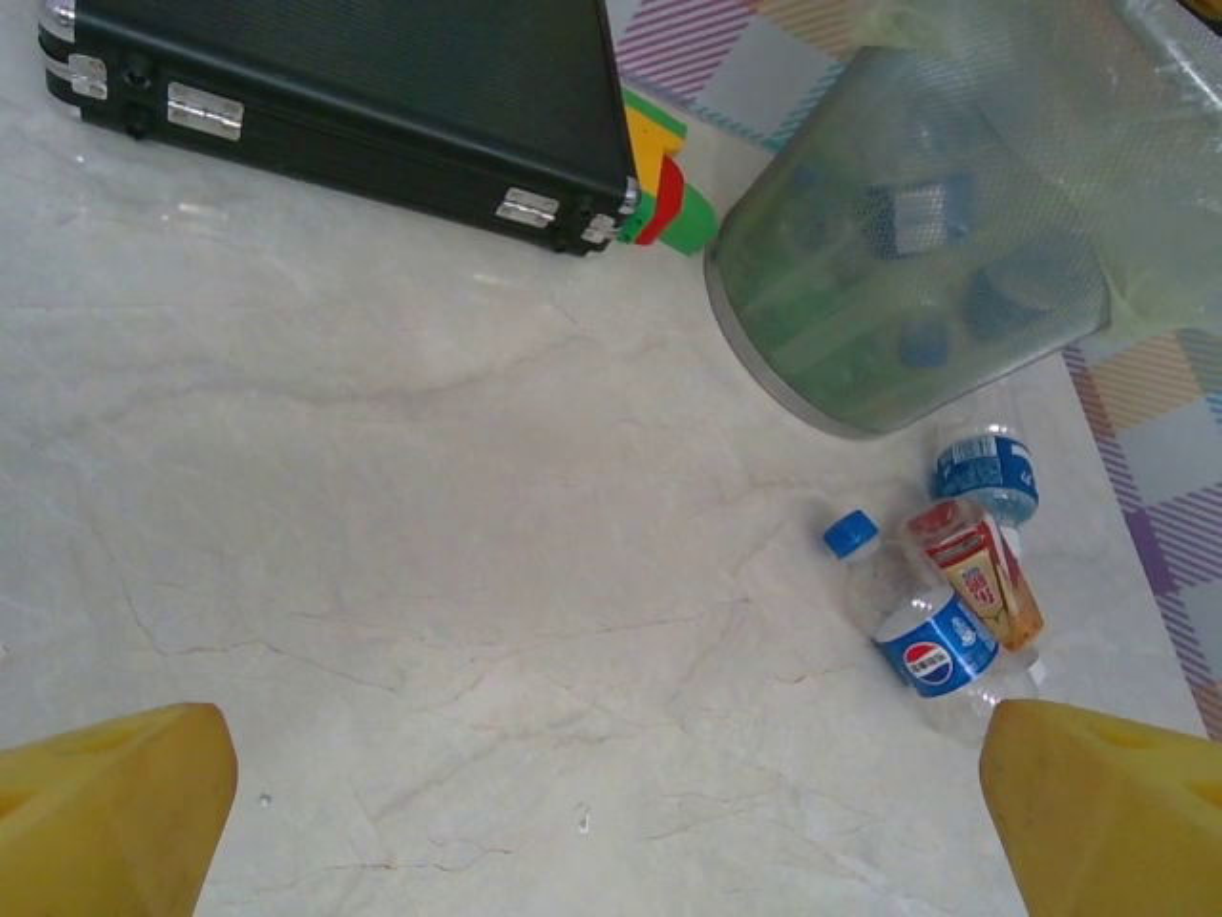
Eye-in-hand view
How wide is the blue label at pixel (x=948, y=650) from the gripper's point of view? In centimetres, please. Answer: 5.5 cm, roughly.
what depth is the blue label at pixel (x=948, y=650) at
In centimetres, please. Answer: I'd say 42.9 cm.
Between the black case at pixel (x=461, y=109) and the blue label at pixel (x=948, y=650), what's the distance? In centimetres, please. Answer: Roughly 40.6 cm in a straight line.
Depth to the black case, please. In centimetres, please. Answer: Looks like 39.9 cm.
